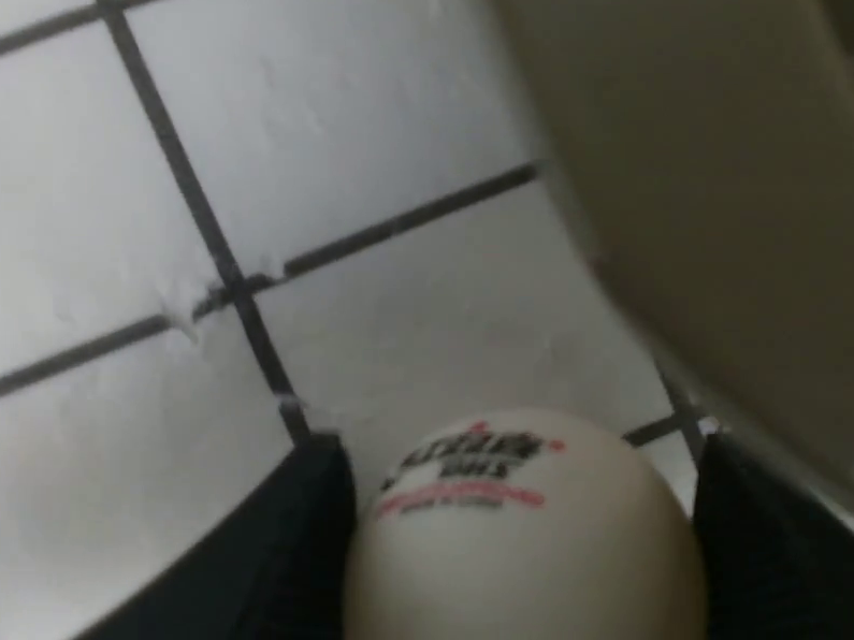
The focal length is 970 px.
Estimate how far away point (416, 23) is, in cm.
13.1
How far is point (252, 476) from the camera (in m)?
0.124
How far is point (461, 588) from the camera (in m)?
0.093
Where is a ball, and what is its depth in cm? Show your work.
Location: (525, 539)
Edge pixels: (360, 525), (690, 525)
Size in the image = 690 - 360 = 330 px
True size ≈ 3.5 cm
Distance = focal length × true size / size in the image = 970 × 3.5 / 330 = 10.3 cm
